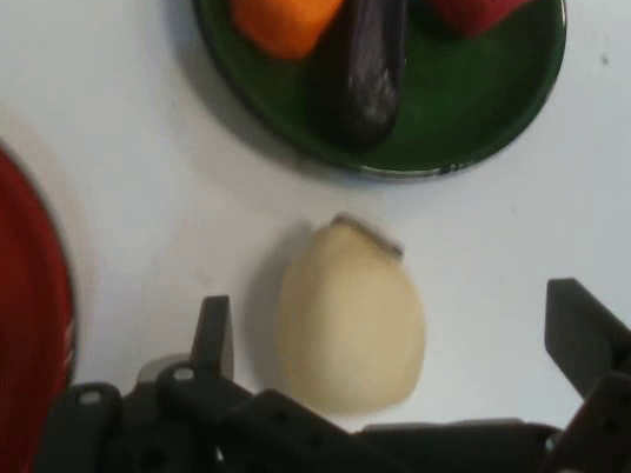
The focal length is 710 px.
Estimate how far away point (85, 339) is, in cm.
35.4
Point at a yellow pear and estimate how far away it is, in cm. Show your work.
Pixel: (351, 321)
Edge pixels: (350, 217), (350, 414)
Size in the image = 414 - 217 = 197 px
True size ≈ 9.6 cm
Depth = focal length · true size / size in the image = 710 · 9.6 / 197 = 34.6 cm
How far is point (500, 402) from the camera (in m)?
0.396
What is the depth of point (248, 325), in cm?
37.3
